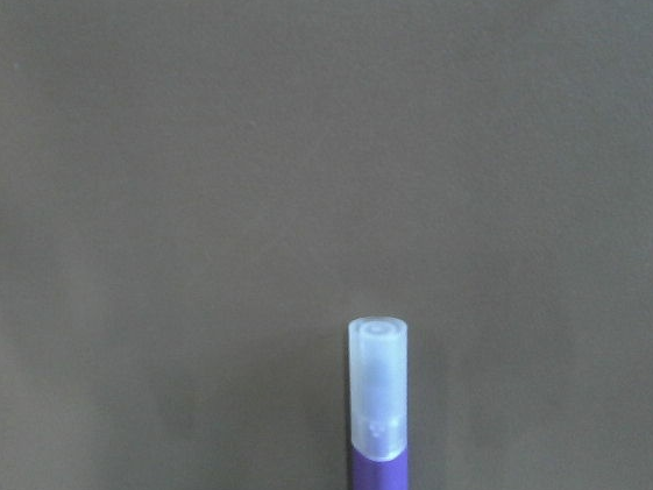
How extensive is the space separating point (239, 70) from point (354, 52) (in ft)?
0.098

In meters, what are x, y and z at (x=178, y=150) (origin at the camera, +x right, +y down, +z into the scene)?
(-0.040, -0.025, 0.143)

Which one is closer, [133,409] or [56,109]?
[56,109]

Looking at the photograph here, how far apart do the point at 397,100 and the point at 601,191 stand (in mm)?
59

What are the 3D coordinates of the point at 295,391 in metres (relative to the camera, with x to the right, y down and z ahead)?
(-0.009, 0.043, 0.159)

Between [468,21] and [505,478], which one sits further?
[505,478]

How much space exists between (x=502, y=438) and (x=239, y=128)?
0.384 feet

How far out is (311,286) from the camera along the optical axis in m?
0.152

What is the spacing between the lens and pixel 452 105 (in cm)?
13.9

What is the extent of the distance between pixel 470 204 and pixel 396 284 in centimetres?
3.0

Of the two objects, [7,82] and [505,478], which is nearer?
[7,82]

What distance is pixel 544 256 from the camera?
0.148m

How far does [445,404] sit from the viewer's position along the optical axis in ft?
0.521

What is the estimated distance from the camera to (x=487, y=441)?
6.35 inches

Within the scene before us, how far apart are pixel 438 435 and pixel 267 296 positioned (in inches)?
2.59

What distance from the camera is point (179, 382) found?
6.29 inches

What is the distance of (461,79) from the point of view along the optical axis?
137 mm

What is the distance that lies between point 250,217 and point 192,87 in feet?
0.122

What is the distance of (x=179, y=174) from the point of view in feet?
0.475

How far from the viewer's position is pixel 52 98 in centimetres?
14.1

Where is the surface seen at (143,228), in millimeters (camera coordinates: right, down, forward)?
(-51, -5, 149)
